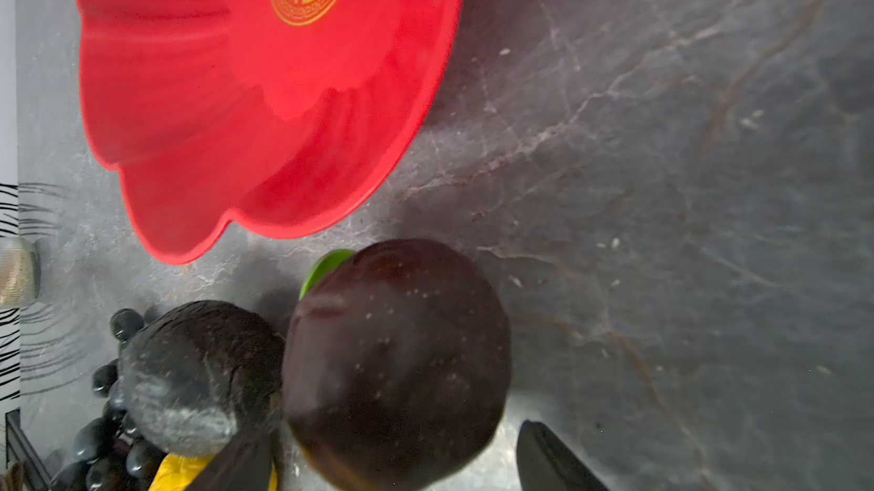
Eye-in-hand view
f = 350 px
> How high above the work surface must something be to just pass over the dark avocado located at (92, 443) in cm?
5.0 centimetres.
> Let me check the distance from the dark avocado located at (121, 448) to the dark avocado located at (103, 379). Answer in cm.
4.1 centimetres.
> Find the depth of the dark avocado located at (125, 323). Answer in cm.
23.6 centimetres.
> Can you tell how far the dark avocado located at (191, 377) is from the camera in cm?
13.0 centimetres.
